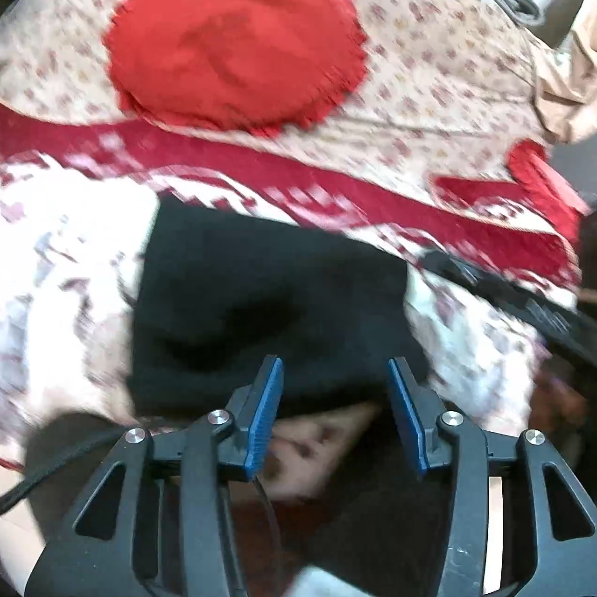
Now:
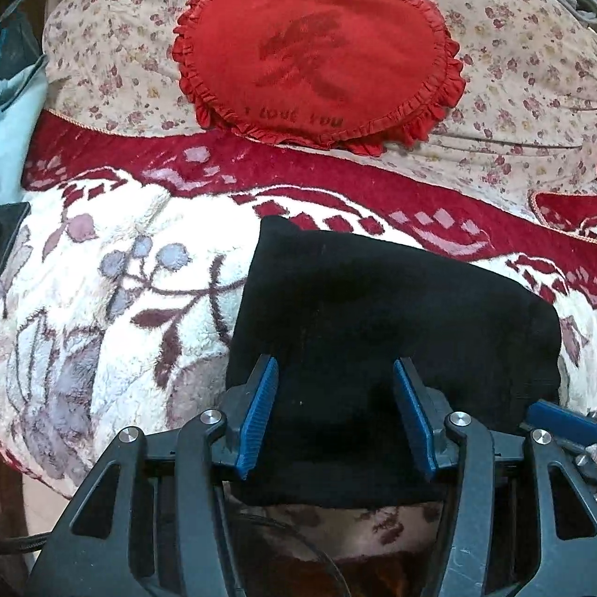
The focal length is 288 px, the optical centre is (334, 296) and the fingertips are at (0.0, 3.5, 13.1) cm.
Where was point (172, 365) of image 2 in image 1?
[89, 321]
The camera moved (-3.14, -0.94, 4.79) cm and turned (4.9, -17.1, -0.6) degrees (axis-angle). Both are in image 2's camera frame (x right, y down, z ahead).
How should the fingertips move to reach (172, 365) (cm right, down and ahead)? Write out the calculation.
Same point in image 1: (89, 321)
Lens distortion: too large to triangulate
Estimated depth ≈ 14.8 cm
Right of the camera ≈ -9.6 cm
Down from the camera ≈ 4.1 cm
From the fingertips = (right, down, depth) - fingertips = (-9.6, 4.1, 14.8) - (0.0, 3.5, 13.1) = (-9.6, 0.6, 1.7) cm
Would closing now pinch that exact spot? no
